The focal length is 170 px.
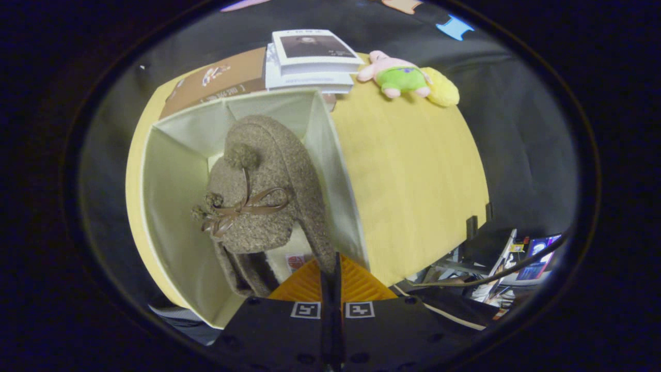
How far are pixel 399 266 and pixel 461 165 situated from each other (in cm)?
40.1

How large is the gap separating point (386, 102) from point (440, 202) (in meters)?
0.34

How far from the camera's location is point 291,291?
0.08m

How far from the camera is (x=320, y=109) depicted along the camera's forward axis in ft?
0.50

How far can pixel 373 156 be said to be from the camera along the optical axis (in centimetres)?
34.3

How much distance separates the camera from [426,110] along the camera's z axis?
425 mm

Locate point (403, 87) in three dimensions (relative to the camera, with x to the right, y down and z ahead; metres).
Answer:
(0.173, -0.304, 0.322)

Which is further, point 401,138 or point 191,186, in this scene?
point 401,138

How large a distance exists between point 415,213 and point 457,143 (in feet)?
1.13

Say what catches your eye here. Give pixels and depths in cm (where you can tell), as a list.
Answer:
- yellow table [413,171]: 36.3 cm
- open fabric box [170,171]
- brown carton [217,82]
- woolly shoe [263,175]
- lit screen [531,272]
- plush toy [406,78]: 29.7 cm

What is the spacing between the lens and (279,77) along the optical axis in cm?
23.1

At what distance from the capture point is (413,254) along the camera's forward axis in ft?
1.08

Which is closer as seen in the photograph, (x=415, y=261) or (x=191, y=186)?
(x=191, y=186)

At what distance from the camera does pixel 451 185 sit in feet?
1.28

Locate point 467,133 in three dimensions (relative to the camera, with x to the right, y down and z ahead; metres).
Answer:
(0.529, -0.269, 0.478)

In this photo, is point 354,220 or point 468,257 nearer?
point 354,220

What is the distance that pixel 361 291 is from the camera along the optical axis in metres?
0.08

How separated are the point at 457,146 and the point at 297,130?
0.51m
